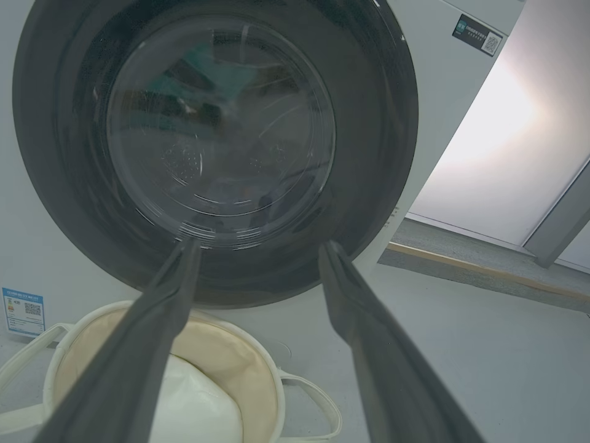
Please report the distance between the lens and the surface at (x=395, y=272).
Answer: I'd estimate 137.7 centimetres.
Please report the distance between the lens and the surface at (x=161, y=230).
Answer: I'd estimate 45.9 centimetres.
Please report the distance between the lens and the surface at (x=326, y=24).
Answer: I'd estimate 33.6 centimetres.
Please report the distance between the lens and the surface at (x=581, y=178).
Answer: I'd estimate 168.1 centimetres.
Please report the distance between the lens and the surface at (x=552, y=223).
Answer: I'd estimate 178.9 centimetres.
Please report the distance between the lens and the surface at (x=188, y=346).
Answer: I'd estimate 52.7 centimetres.
